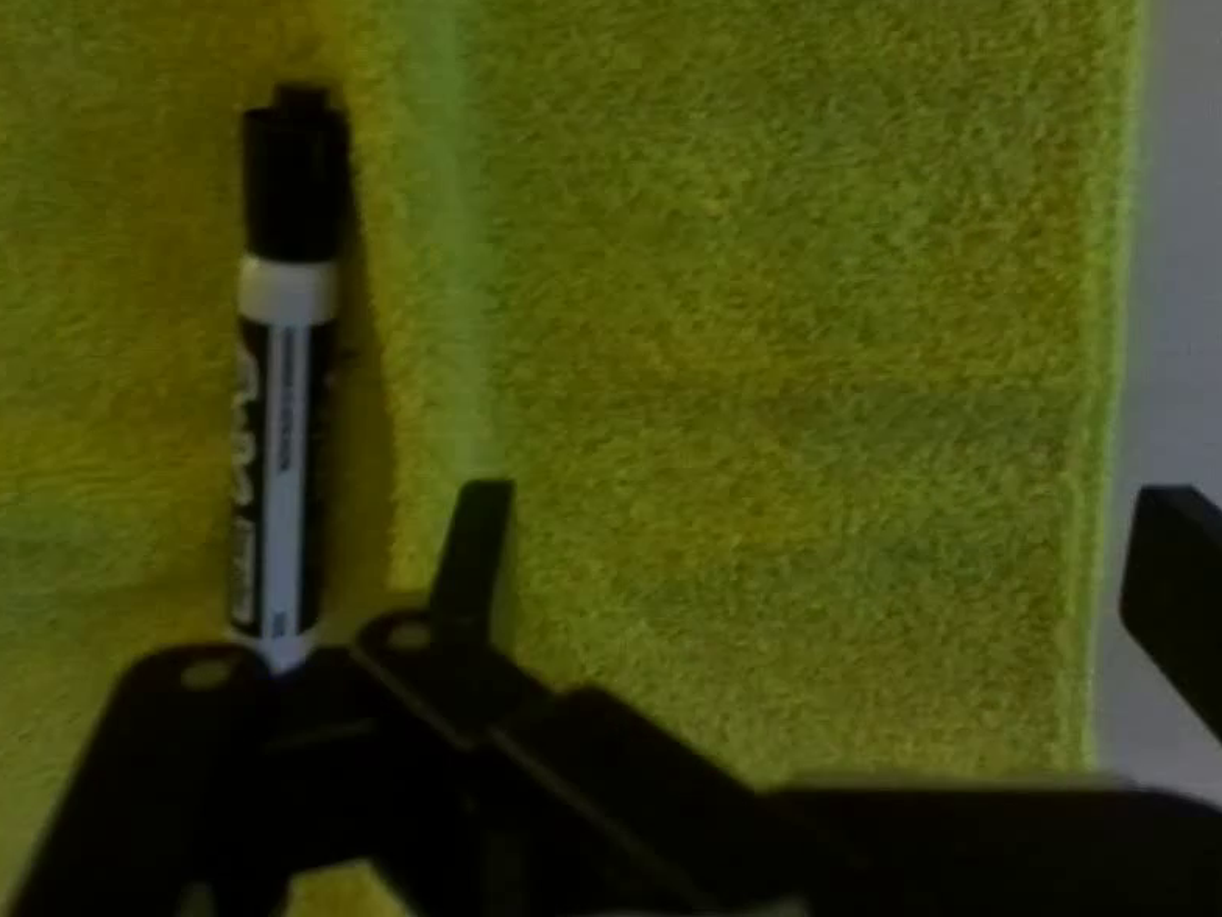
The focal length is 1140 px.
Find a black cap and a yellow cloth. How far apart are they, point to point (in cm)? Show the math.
Black cap: pixel (296, 131), depth ≈ 19.6 cm
Yellow cloth: pixel (719, 33), depth ≈ 18.1 cm
Offset in the image plane ≈ 7.2 cm
Depth offset = 19.6 − 18.1 = 1.5 cm
Distance = √(offset in the image plane² + depth offset²) = √(7.2² + 1.5²) = 7.4 cm
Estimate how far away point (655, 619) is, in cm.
21.4
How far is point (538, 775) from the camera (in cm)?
8.7
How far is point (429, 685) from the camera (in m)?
0.106
